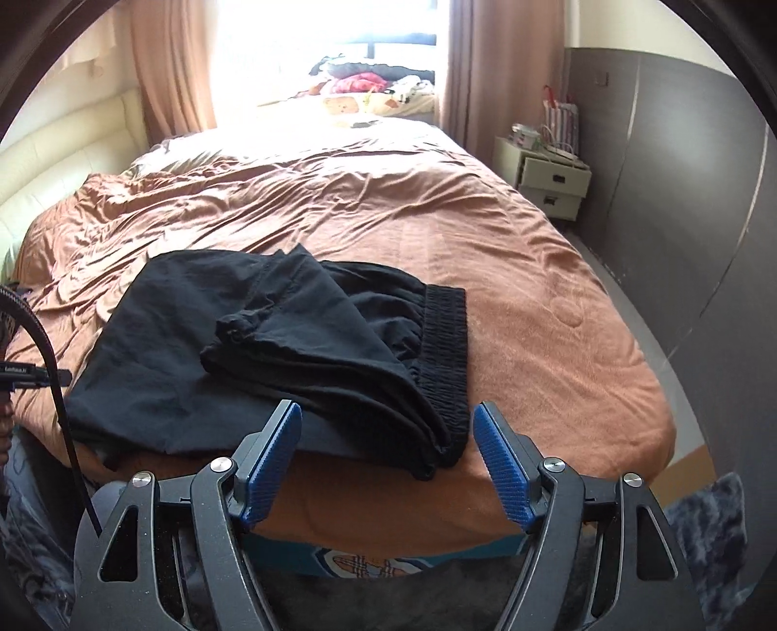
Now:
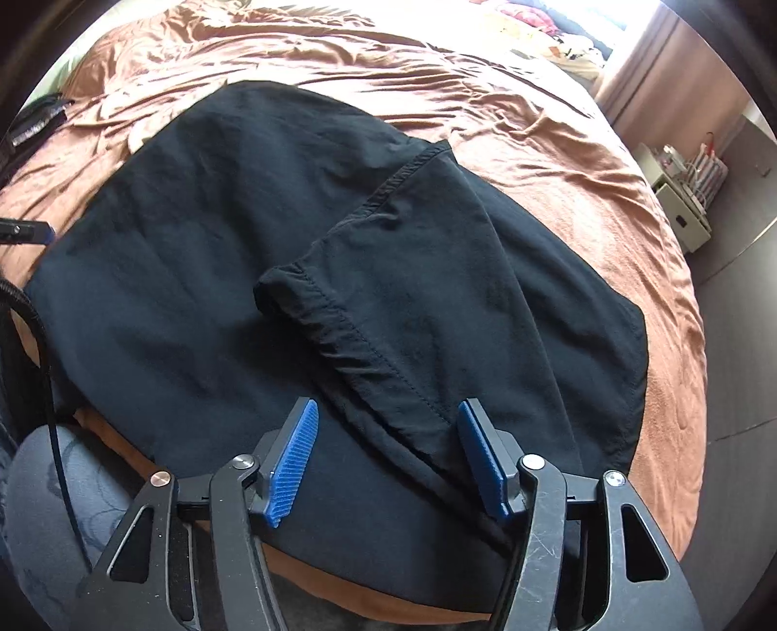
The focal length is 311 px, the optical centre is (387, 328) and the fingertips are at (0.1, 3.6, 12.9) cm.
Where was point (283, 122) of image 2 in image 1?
[190, 274]
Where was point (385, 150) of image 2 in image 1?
[248, 268]
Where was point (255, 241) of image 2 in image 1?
[196, 342]
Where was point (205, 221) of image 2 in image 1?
[168, 341]
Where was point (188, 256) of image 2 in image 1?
[164, 361]
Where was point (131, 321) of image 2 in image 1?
[143, 398]
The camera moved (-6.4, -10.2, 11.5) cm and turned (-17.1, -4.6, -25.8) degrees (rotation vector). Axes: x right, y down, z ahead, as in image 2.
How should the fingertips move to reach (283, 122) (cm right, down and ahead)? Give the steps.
Same point in image 1: (190, 274)
Lens distortion: too large to triangulate
Estimated depth ≈ 19.3 cm
Right of the camera ≈ -8.1 cm
Down from the camera ≈ -16.2 cm
Offset = (right, down, depth) − fingertips = (-8.1, -16.2, 19.3) − (0.1, 3.6, 12.9) = (-8.2, -19.8, 6.4) cm
Would closing now pinch that exact spot? no
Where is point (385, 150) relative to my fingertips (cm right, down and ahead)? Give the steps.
Same point in image 1: (248, 268)
Lens distortion: too large to triangulate
Estimated depth ≈ 18.8 cm
Right of the camera ≈ -0.1 cm
Down from the camera ≈ -12.2 cm
Offset = (right, down, depth) − fingertips = (-0.1, -12.2, 18.8) − (0.1, 3.6, 12.9) = (-0.2, -15.8, 5.9) cm
Would closing now pinch that exact spot? no
